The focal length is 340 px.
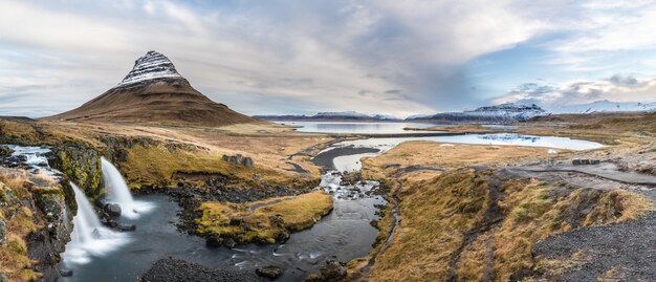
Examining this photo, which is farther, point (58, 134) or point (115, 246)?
point (58, 134)

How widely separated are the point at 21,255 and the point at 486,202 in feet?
133

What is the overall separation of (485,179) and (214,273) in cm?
3266

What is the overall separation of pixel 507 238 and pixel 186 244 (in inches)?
1257

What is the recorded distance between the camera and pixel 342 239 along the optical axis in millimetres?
40531

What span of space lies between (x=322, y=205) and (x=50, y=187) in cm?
3254

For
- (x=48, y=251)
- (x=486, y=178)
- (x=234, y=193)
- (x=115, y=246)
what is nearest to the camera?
(x=48, y=251)

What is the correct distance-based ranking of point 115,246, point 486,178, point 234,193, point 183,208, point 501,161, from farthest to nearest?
point 501,161 > point 234,193 > point 183,208 > point 486,178 > point 115,246

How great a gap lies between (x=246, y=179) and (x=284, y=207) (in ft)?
65.2

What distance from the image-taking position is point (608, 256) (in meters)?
18.2

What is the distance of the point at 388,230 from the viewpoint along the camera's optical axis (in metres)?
42.2

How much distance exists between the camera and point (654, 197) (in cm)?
2534

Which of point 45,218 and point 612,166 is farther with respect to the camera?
point 612,166

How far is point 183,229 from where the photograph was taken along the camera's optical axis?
4141 cm

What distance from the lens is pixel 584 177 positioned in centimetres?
3597

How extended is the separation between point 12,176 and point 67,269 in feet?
31.1

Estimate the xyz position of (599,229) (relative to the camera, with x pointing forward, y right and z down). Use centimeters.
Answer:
(2172, 1760, 570)

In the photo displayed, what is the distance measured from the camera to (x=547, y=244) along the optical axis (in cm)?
2198

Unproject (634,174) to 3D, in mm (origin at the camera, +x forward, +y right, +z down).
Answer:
(35406, 32337, 3538)

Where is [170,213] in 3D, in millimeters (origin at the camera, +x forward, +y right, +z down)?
(47094, -22130, 10146)

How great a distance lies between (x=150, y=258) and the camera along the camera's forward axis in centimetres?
3338

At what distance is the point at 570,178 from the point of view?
35.7 meters

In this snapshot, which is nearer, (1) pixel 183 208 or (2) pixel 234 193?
(1) pixel 183 208
